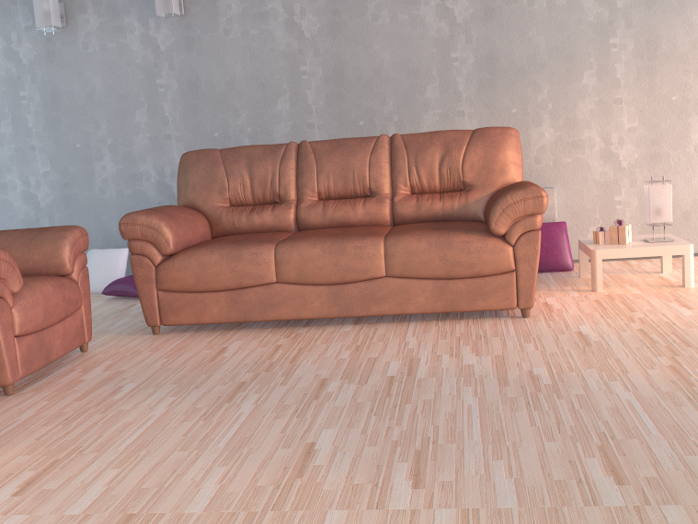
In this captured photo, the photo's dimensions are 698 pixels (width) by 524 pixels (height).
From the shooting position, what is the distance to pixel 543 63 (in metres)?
5.50

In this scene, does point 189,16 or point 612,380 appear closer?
point 612,380

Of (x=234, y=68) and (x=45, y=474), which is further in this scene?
(x=234, y=68)

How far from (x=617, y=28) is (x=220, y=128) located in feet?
9.21

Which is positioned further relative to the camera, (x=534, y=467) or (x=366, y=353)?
(x=366, y=353)

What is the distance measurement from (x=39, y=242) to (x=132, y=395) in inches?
43.4

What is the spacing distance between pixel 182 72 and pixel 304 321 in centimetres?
242

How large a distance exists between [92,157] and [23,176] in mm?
565

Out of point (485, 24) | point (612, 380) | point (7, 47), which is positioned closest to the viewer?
point (612, 380)

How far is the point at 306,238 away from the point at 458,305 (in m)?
0.84

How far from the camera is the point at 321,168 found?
4.76 m

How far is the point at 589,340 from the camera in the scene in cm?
351

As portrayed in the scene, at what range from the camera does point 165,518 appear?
207 centimetres

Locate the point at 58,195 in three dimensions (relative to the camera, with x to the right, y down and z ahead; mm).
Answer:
(-2164, -493, 6088)

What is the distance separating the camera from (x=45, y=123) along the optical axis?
6.02m

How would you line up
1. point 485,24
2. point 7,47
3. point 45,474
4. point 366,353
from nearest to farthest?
1. point 45,474
2. point 366,353
3. point 485,24
4. point 7,47

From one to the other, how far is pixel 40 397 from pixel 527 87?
3753 millimetres

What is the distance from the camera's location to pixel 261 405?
2946 mm

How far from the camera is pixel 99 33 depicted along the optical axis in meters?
5.87

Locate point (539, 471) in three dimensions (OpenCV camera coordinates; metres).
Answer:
(0.51, 0.56, 2.18)

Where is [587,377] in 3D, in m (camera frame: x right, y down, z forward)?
(0.87, 0.42, 2.99)

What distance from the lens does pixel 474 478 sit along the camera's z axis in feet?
7.11

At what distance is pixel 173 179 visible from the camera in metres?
5.96
